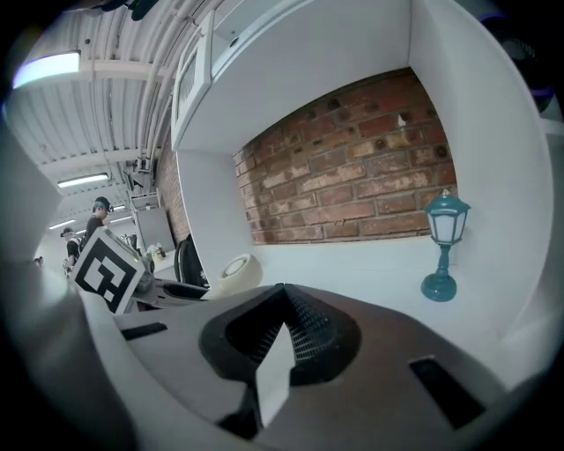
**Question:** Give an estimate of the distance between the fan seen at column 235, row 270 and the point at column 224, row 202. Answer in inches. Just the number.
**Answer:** 15.2

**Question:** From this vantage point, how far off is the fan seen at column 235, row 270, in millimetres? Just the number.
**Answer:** 198

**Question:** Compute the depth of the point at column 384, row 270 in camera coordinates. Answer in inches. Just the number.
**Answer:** 11.6

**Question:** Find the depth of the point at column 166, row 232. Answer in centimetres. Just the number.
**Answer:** 203.5

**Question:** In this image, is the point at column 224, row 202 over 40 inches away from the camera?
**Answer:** No.

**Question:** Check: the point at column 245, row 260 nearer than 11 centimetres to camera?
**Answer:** No.

